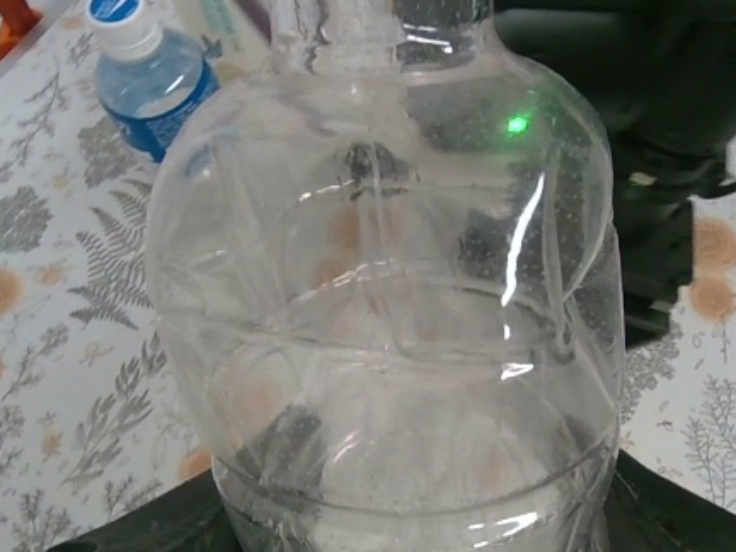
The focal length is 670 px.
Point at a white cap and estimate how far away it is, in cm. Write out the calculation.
Location: (120, 17)
Edges: (97, 36), (149, 10)
Size in pixels = √((149 − 97)² + (36 − 10)²) = 58 px
Real size ≈ 2.9 cm
Distance = focal length × real size / size in pixels = 670 × 2.9 / 58 = 33.5 cm
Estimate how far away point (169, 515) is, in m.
0.089
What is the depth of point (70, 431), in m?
0.405
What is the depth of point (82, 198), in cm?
47.8
